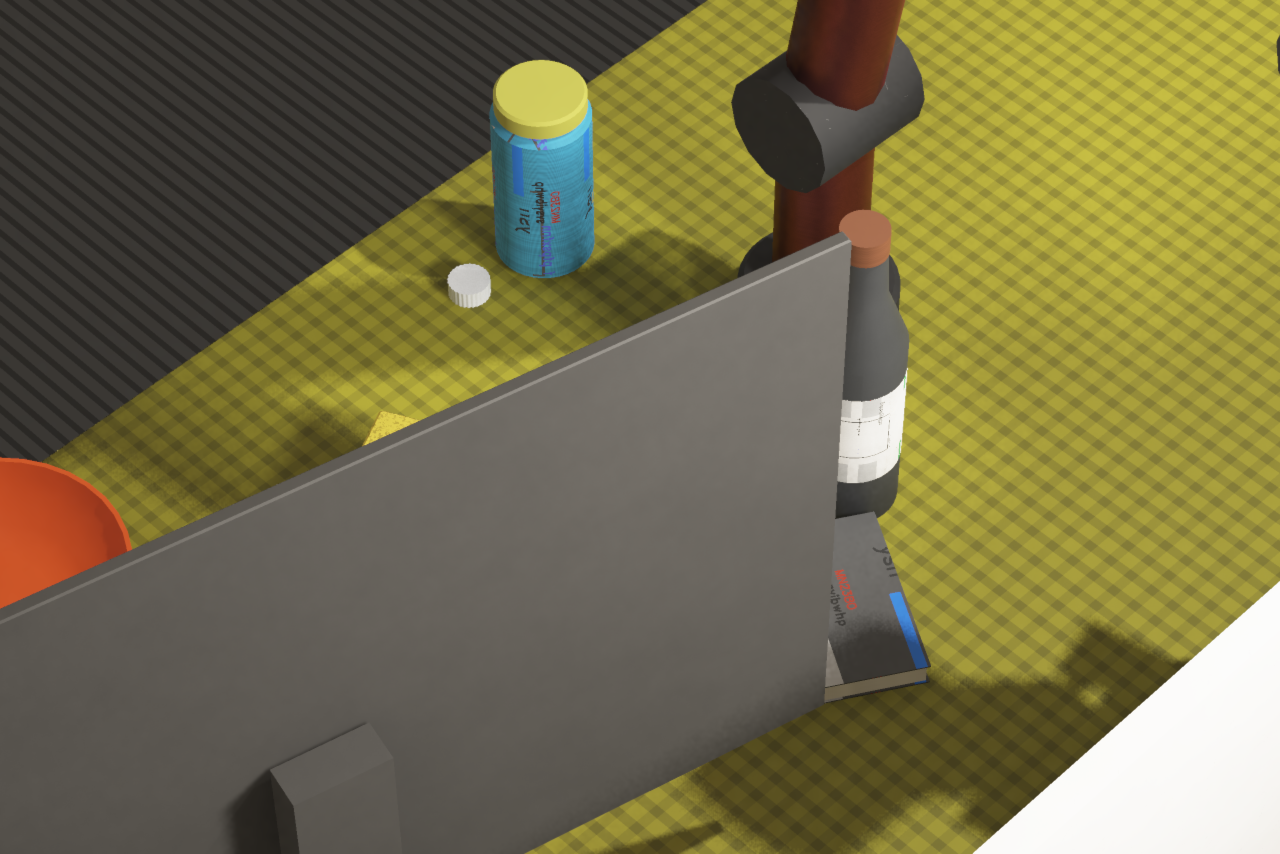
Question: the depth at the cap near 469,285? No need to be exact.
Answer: roughly 2.4 meters

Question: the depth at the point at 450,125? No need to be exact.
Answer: roughly 3.8 meters

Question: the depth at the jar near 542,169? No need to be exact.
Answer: roughly 2.3 meters

